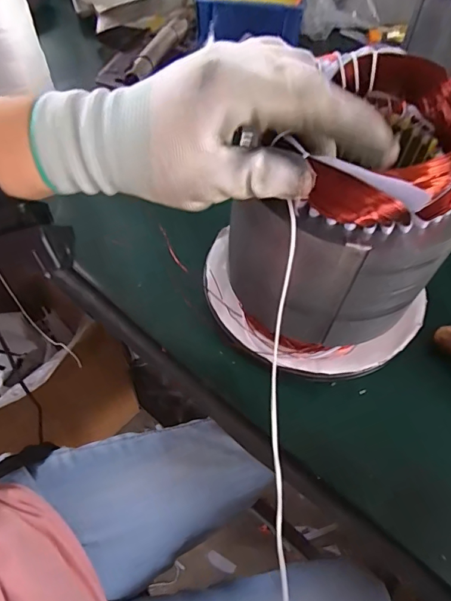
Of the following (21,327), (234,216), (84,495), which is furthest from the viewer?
(21,327)

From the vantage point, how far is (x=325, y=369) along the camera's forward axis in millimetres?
350

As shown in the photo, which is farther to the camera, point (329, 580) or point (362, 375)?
point (329, 580)

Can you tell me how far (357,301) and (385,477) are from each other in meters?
0.14

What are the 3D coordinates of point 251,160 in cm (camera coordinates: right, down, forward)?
(1.3, -7.0, 24.3)

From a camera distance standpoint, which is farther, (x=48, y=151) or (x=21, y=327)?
(x=21, y=327)

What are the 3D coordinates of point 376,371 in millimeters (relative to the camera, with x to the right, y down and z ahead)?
(130, 65, 364)

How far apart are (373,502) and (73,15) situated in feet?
2.53

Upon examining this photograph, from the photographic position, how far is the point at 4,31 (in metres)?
0.50

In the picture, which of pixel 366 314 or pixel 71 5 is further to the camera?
pixel 71 5

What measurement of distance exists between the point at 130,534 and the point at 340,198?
0.40 meters

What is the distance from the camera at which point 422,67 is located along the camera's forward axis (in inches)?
12.26

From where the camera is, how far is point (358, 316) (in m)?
0.30

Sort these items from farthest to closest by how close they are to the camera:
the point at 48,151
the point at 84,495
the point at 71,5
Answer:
the point at 71,5 > the point at 84,495 > the point at 48,151

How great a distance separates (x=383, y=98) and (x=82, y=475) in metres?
0.44

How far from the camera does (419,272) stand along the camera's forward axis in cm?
27.9

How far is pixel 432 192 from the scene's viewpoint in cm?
24.6

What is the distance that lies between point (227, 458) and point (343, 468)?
0.24 metres

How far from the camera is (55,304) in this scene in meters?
1.04

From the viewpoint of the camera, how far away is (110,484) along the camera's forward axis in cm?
44.9

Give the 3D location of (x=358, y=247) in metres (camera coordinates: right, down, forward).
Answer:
(0.076, -0.026, 0.254)

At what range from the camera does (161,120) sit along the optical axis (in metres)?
0.23

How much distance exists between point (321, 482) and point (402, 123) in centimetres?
26.2
